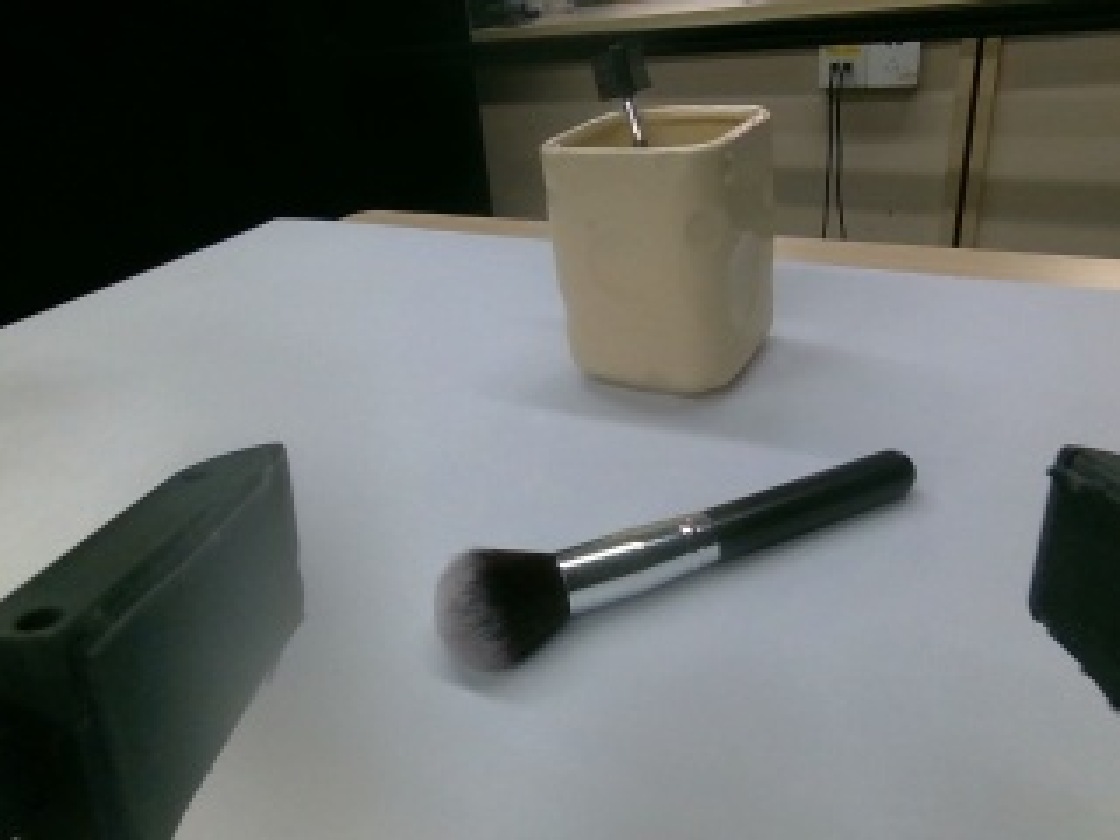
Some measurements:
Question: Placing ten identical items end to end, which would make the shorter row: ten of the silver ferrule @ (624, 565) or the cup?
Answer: the silver ferrule

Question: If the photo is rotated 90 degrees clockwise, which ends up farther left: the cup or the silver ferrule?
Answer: the silver ferrule

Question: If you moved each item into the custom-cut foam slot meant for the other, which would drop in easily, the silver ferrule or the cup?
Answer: the silver ferrule

